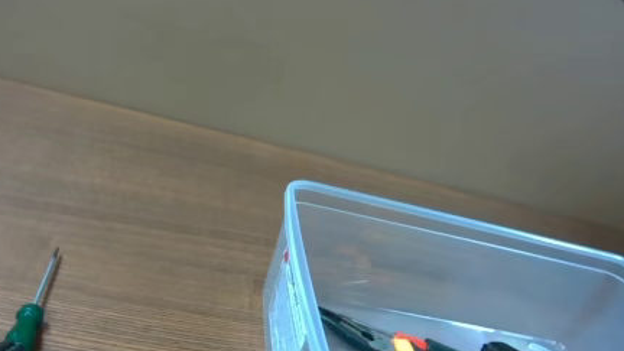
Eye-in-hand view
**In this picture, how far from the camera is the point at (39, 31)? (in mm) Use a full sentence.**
The camera sees the point at (39, 31) at a depth of 521 mm.

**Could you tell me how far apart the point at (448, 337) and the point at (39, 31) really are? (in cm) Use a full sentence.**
In the real scene, the point at (448, 337) and the point at (39, 31) are separated by 54 cm, point to point.

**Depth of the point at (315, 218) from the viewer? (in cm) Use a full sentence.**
In this image, the depth of the point at (315, 218) is roughly 35 cm.

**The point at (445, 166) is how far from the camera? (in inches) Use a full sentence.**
From where the picture was taken, the point at (445, 166) is about 27 in away.

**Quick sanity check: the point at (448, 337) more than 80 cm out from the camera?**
no

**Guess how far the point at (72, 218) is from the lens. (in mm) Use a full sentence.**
Relative to the camera, the point at (72, 218) sits at a depth of 361 mm.

